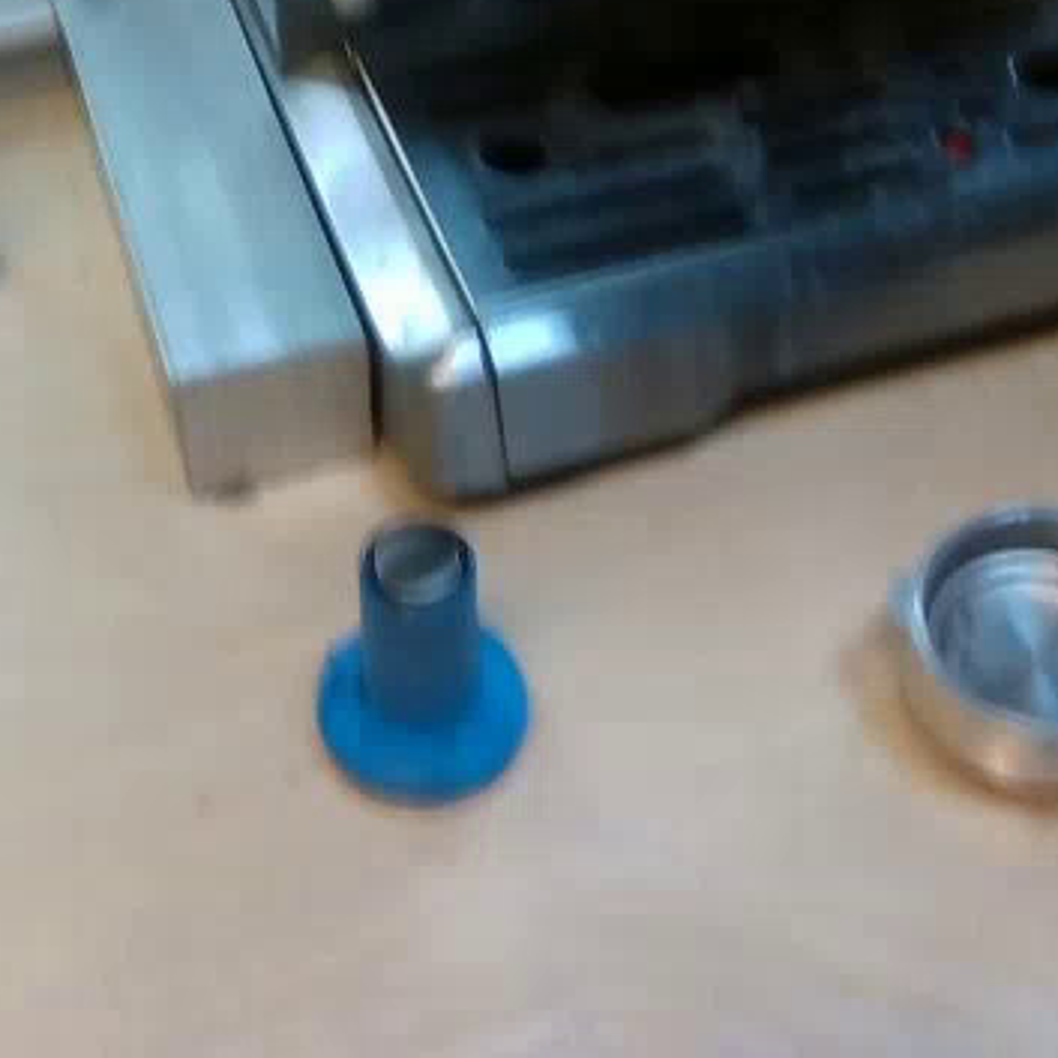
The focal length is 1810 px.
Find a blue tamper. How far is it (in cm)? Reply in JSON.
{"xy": [421, 696], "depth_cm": 40.8}
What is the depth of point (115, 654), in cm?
45.9
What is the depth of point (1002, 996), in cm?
39.0
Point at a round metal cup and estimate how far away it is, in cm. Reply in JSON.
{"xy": [1020, 606], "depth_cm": 42.7}
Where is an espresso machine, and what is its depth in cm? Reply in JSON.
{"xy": [714, 16], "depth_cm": 52.1}
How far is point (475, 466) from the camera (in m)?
0.459
